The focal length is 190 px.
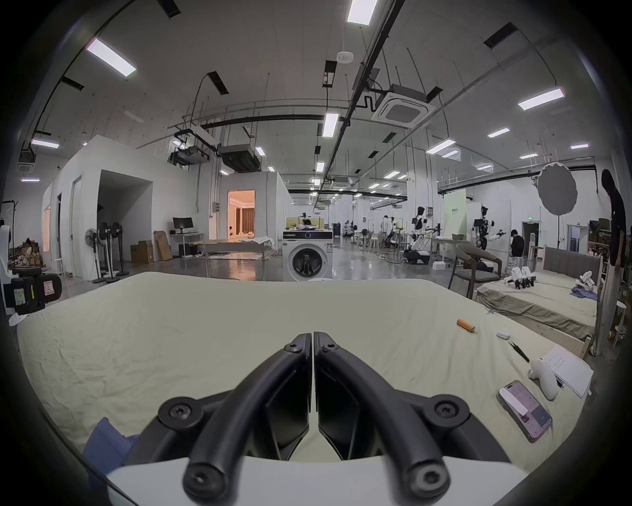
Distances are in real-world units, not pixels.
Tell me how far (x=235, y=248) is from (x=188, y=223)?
15.707ft

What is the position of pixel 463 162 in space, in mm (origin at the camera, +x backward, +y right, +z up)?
(-7254, 7990, 4937)

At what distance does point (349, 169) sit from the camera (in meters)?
9.520

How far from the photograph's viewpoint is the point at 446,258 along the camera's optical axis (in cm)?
524.7

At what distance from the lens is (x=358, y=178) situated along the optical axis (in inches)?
336.80

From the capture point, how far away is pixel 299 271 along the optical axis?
7.425ft

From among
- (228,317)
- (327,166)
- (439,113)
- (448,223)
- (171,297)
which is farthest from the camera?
(327,166)

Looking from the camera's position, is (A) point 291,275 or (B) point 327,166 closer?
(A) point 291,275

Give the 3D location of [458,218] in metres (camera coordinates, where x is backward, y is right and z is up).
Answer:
(-4.290, 4.051, 0.986)

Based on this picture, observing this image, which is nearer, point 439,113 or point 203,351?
point 203,351

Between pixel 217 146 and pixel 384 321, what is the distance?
725.3 cm

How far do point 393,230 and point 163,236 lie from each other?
871.4 centimetres

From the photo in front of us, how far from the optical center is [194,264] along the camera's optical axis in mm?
4304

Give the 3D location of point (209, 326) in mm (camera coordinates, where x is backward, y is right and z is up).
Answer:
(-506, -340, -233)

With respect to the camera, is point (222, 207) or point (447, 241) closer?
point (447, 241)

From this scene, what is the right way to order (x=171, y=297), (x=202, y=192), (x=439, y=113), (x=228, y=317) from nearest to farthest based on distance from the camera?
(x=228, y=317)
(x=171, y=297)
(x=439, y=113)
(x=202, y=192)

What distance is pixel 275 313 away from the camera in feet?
2.130

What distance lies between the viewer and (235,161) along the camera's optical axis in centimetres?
555.0

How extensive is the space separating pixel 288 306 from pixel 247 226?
739.0 centimetres

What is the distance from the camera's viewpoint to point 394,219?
7.940 m

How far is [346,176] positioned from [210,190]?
649.2cm

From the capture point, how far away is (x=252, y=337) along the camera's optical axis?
479mm

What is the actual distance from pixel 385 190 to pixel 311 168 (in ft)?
12.839
